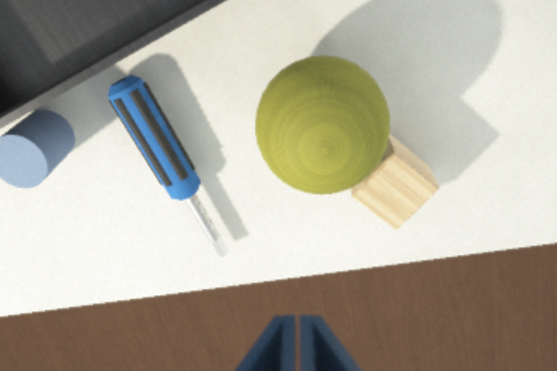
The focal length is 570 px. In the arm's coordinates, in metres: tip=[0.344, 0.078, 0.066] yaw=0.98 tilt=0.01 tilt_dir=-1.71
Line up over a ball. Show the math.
Ball: at (323, 124)
Going straight down, the gripper lands at: (299, 118)
Gap right in the image ≈ 0.009 m
Gap up in the image ≈ -0.001 m
Image right, in the arm's axes = (cos(yaw), sin(yaw)) = (cos(0.98), sin(0.98)) = (0.557, 0.830)
Image up, in the arm's axes = (-sin(yaw), cos(yaw)) = (-0.830, 0.557)
Move = gap right × image right + gap up × image up = 0.009 × (0.557, 0.830) + (-0.001) × (-0.830, 0.557) = (0.006, 0.007) m
New position = tip + move = (0.344, 0.078) + (0.006, 0.007) = (0.350, 0.085) m
Distance to move = √(0.006² + 0.007²) = 0.009 m
Lined up before the move (within 0.02 m)? 0.009 < 0.02, so yes
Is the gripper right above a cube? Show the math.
Cube: at (397, 185)
Going straight down, the gripper lands at: (299, 118)
Gap right in the image ≈ 0.044 m
Gap up in the image ≈ -0.038 m
Image right, in the arm's axes = (cos(yaw), sin(yaw)) = (cos(0.98), sin(0.98)) = (0.557, 0.830)
Image up, in the arm's axes = (-sin(yaw), cos(yaw)) = (-0.830, 0.557)
Move = gap right × image right + gap up × image up = 0.044 × (0.557, 0.830) + (-0.038) × (-0.830, 0.557) = (0.056, 0.015) m
New position = tip + move = (0.344, 0.078) + (0.056, 0.015) = (0.400, 0.093) m
Distance to move = √(0.056² + 0.015²) = 0.058 m
Lined up (within 0.02 m)? 0.058 ≥ 0.02, so no
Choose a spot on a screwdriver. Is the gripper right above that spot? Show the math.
Screwdriver: at (161, 150)
Going straight down, the gripper lands at: (299, 118)
Gap right in the image ≈ -0.063 m
Gap up in the image ≈ -0.025 m
Image right, in the arm's axes = (cos(yaw), sin(yaw)) = (cos(0.98), sin(0.98)) = (0.557, 0.830)
Image up, in the arm's axes = (-sin(yaw), cos(yaw)) = (-0.830, 0.557)
Move = gap right × image right + gap up × image up = -0.063 × (0.557, 0.830) + (-0.025) × (-0.830, 0.557) = (-0.014, -0.066) m
New position = tip + move = (0.344, 0.078) + (-0.014, -0.066) = (0.330, 0.012) m
Distance to move = √((-0.014)² + (-0.066)²) = 0.067 m
Lined up (within 0.02 m)? 0.067 ≥ 0.02, so no
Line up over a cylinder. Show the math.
Cylinder: at (32, 148)
Going straight down, the gripper lands at: (299, 118)
Gap right in the image ≈ -0.112 m
Gap up in the image ≈ -0.018 m
Image right, in the arm's axes = (cos(yaw), sin(yaw)) = (cos(0.98), sin(0.98)) = (0.557, 0.830)
Image up, in the arm's axes = (-sin(yaw), cos(yaw)) = (-0.830, 0.557)
Move = gap right × image right + gap up × image up = -0.112 × (0.557, 0.830) + (-0.018) × (-0.830, 0.557) = (-0.047, -0.103) m
New position = tip + move = (0.344, 0.078) + (-0.047, -0.103) = (0.297, -0.025) m
Distance to move = √((-0.047)² + (-0.103)²) = 0.113 m
Lined up before the move (within 0.02 m)? 0.113 ≥ 0.02, so no
